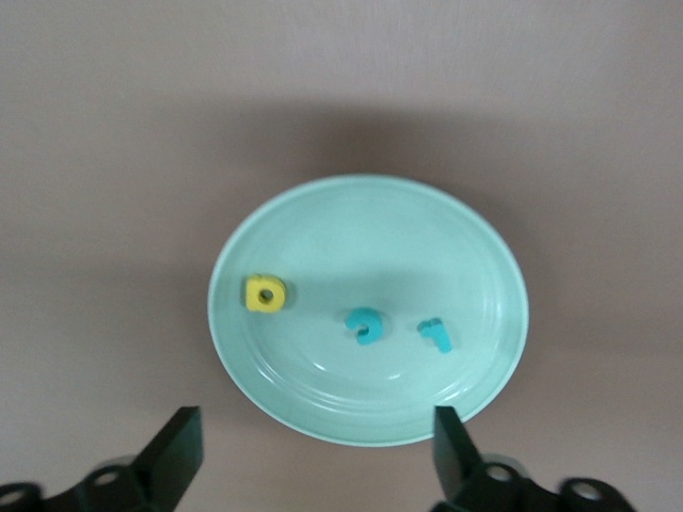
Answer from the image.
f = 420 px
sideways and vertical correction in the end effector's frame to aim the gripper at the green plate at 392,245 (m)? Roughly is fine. right: 0.04 m, up: 0.06 m
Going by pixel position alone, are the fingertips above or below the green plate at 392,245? below
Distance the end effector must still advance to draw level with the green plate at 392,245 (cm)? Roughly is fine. 10 cm
